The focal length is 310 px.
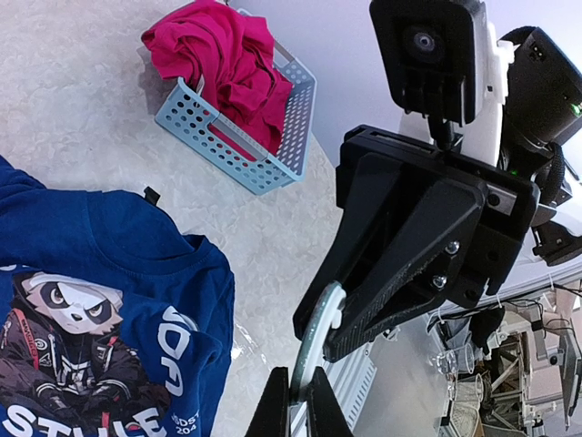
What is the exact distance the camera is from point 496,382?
9.567 ft

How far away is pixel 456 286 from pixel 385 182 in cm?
6.6

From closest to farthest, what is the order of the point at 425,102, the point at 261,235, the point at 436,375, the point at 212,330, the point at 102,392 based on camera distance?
the point at 425,102
the point at 102,392
the point at 212,330
the point at 261,235
the point at 436,375

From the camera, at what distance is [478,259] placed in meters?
0.133

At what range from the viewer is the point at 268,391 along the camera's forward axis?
3.11 inches

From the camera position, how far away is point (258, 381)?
35.4 centimetres

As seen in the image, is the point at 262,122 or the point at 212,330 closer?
the point at 212,330

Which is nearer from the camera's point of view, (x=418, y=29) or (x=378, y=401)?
(x=418, y=29)

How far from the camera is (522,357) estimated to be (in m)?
2.787

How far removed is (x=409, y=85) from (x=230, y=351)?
32.7 centimetres

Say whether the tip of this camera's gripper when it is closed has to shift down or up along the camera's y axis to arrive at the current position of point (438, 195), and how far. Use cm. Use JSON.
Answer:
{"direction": "up", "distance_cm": 6.0}

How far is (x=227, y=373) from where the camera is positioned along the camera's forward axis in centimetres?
32.9

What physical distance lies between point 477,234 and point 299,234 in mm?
394

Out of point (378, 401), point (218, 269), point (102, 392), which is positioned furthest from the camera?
point (378, 401)

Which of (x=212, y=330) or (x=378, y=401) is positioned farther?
(x=378, y=401)

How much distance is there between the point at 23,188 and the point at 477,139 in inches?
12.99

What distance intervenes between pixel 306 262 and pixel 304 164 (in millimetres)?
161

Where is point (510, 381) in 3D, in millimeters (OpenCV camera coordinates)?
(2651, 1992, 2812)

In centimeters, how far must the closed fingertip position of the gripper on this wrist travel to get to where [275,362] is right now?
32.3

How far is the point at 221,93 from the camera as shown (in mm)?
430

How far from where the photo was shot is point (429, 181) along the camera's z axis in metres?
0.121

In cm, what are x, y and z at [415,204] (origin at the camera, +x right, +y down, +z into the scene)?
(5.4, -0.5, 13.0)

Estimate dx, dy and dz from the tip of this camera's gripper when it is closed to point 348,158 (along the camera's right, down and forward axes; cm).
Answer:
(2.7, -7.9, 5.4)

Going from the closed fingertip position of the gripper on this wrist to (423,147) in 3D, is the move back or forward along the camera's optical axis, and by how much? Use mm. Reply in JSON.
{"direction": "forward", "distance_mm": 44}

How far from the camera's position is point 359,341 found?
105 millimetres

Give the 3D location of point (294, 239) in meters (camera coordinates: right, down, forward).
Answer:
(0.007, 0.039, 0.501)

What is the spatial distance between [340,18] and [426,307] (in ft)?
2.165
